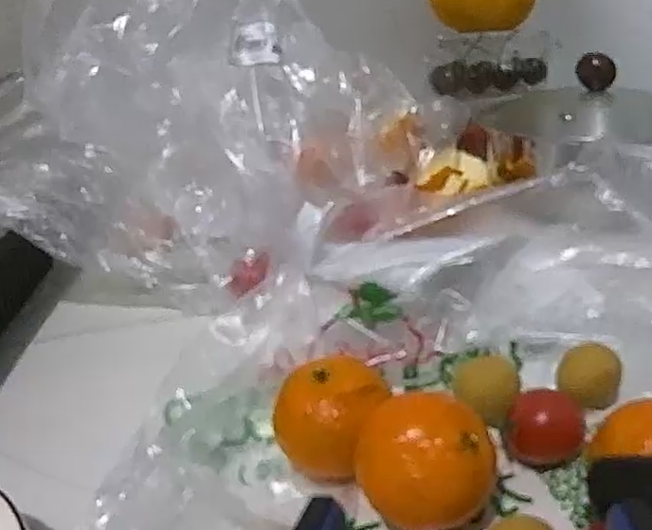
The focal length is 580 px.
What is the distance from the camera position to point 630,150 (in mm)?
228

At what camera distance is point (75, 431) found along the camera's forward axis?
272 mm

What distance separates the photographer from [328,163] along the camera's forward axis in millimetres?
345

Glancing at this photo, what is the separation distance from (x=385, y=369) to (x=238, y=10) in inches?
9.42

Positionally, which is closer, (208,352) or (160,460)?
(160,460)

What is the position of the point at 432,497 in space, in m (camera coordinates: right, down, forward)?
(0.029, 0.065, 0.152)

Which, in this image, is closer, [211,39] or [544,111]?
[211,39]

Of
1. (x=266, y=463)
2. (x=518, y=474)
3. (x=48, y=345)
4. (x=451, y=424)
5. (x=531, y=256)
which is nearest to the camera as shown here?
(x=451, y=424)

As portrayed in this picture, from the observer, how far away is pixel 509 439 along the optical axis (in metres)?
0.184

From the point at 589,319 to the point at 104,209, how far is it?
0.305 m

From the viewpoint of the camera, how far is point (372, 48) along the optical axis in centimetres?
59.6

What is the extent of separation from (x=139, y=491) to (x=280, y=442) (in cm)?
6.5

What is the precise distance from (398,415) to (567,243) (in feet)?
0.376

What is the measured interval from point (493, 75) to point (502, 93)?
0.063 ft

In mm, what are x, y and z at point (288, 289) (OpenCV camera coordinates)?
(-16, 10, 252)

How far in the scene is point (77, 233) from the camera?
0.374m

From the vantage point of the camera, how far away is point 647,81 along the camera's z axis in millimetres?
618

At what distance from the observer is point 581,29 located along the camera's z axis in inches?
23.35

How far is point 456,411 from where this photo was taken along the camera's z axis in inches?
6.55

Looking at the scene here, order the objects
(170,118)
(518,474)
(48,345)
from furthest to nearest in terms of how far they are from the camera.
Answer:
(48,345)
(170,118)
(518,474)

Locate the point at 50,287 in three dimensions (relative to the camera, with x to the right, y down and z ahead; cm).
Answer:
(-24.4, 1.0, 47.1)

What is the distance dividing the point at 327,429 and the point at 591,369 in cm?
10.1

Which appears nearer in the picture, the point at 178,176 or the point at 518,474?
the point at 518,474
